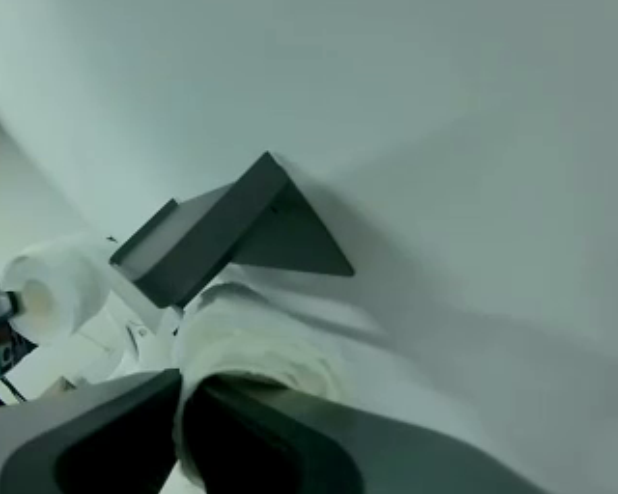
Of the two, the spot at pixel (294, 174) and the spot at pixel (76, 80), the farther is the spot at pixel (76, 80).
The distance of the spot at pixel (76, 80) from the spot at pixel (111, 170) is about seventeen centimetres.
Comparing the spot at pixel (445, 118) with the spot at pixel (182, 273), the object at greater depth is the spot at pixel (182, 273).
